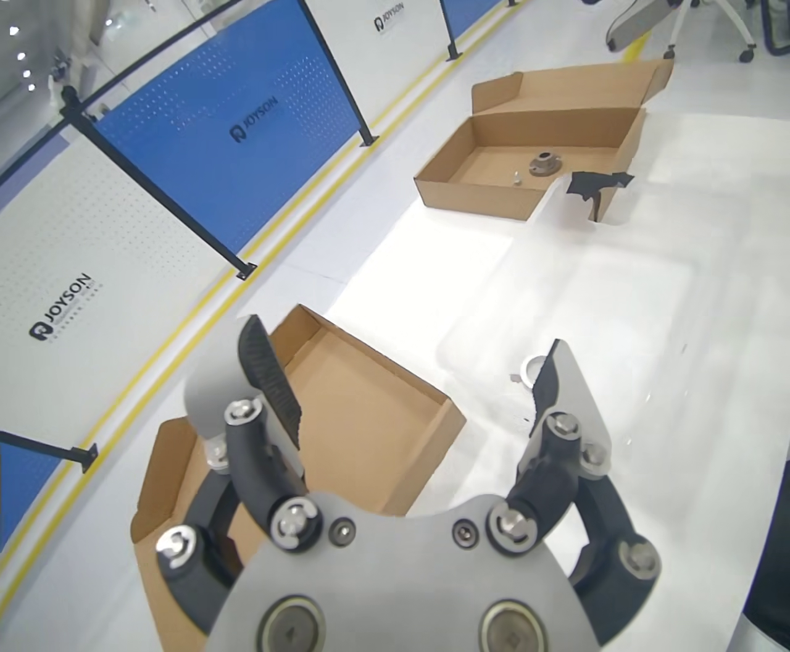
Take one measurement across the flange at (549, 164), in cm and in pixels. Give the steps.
Real size: about 5.4 cm
Opposite edges: (529, 164), (561, 164)
Size in the image = 561 - 529 = 32 px
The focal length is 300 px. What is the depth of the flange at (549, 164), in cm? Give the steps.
Distance from the camera = focal length * real size / size in the image = 300 * 5.4 / 32 = 50.6 cm
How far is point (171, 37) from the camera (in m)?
1.303
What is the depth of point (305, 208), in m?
2.052
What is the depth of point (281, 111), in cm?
177.5
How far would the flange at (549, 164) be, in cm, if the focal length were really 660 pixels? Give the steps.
Distance from the camera = focal length * real size / size in the image = 660 * 5.4 / 32 = 111.4 cm
